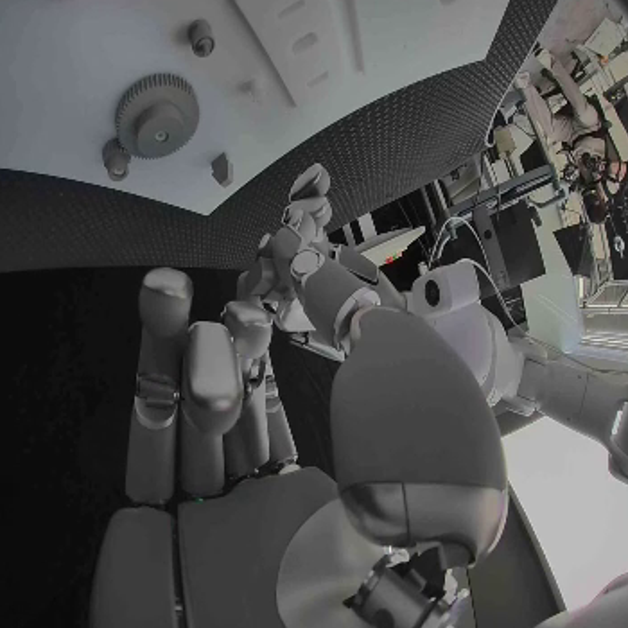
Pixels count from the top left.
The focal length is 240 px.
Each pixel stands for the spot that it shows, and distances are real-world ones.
Input: Kindly provide the distance between point <259, 122> and point <458, 117>.
Output: 324 millimetres
Input: Tell me the distance from the viewpoint to point <259, 122>.
Output: 197 millimetres
Input: How much deeper does point <462, 115> sit in the image than point <347, 99>?
Output: 93 millimetres
Input: what is distance between point <282, 130> and point <212, 192>
Output: 104 millimetres
Input: So which is further, point <458, 117> or point <212, 192>?
Output: Point <458, 117>
Input: What's the distance to point <282, 130> from the camera position?
Output: 223 millimetres
Input: From the camera, how far is point <436, 121>?
Output: 308 millimetres
